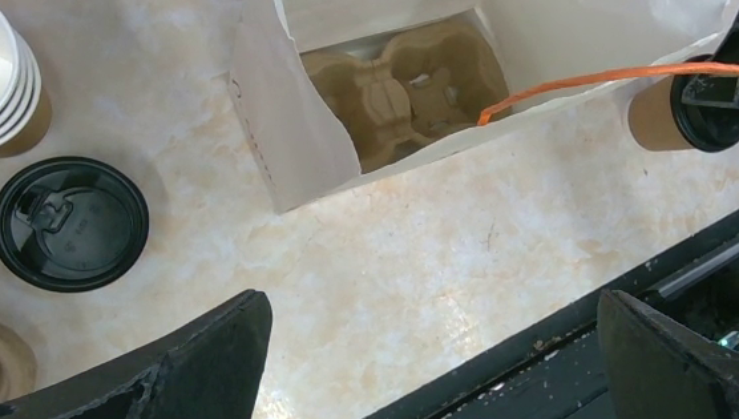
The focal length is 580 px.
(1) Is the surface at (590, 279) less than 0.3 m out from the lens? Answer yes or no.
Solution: no
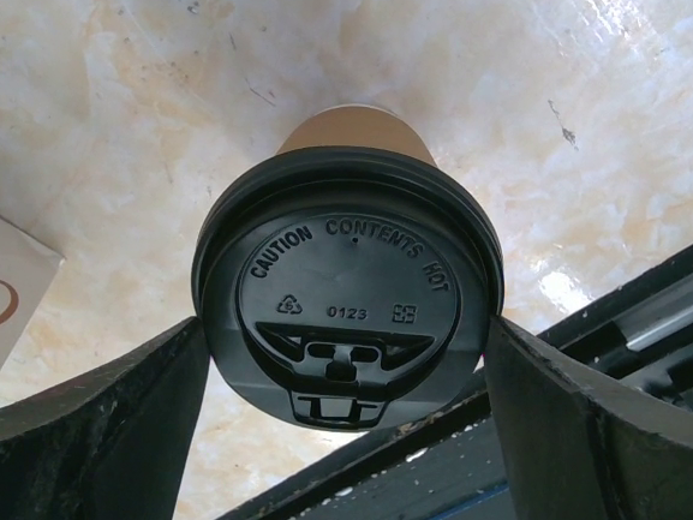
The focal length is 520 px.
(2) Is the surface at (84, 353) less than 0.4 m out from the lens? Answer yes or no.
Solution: yes
